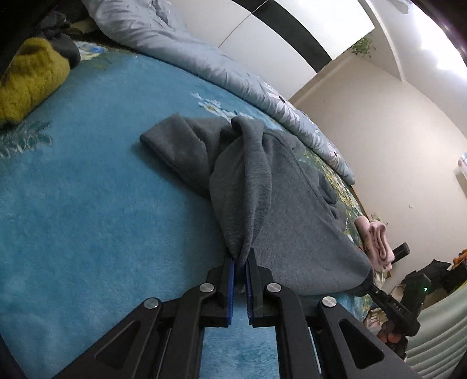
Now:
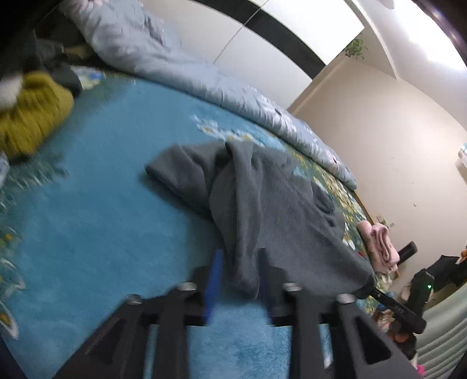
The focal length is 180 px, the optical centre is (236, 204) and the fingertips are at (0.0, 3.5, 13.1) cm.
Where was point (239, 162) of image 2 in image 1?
[250, 139]
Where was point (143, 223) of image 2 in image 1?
[131, 199]
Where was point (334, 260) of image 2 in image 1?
[341, 255]
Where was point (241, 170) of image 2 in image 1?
[251, 148]
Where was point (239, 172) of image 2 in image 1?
[249, 150]
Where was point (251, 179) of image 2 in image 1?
[262, 159]
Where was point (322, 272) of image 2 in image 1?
[332, 267]
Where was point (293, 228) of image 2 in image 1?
[302, 218]
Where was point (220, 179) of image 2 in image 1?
[224, 156]
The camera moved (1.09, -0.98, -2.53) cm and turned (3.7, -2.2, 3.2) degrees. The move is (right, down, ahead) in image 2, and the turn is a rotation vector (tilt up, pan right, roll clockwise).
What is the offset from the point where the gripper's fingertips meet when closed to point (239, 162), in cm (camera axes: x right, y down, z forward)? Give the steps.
In image 1: (250, 139)
Lens distortion: too large to triangulate
Estimated depth ≈ 19.8 cm
Right of the camera = (x - centre x) * depth / focal length = (239 - 236) * 19.8 / 180 = 0.3 cm
Down from the camera = (y - centre y) * depth / focal length = (162 - 204) * 19.8 / 180 = -4.6 cm
Offset = (right, down, depth) - fingertips = (0.3, -4.6, 19.8) - (0.0, 3.5, 13.1) = (0.3, -8.1, 6.7) cm
Is that point where the fingertips would close? no
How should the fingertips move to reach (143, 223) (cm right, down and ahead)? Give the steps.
In image 1: (131, 199)
Lens distortion: too large to triangulate
Estimated depth ≈ 15.7 cm
Right of the camera ≈ -9.0 cm
Down from the camera ≈ 1.8 cm
Offset = (right, down, depth) - fingertips = (-9.0, 1.8, 15.7) - (0.0, 3.5, 13.1) = (-9.0, -1.7, 2.6) cm
Is that point where the fingertips would close? no
